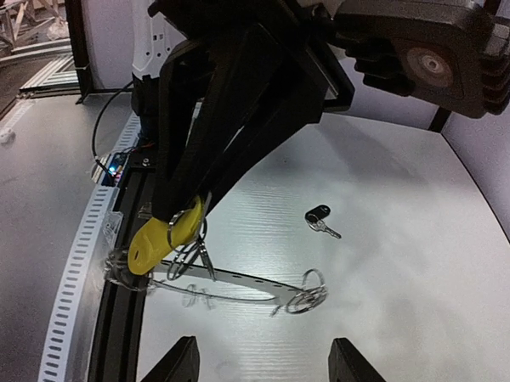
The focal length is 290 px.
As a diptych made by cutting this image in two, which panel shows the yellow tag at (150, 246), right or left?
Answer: left
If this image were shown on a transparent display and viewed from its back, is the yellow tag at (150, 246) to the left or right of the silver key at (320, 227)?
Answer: right
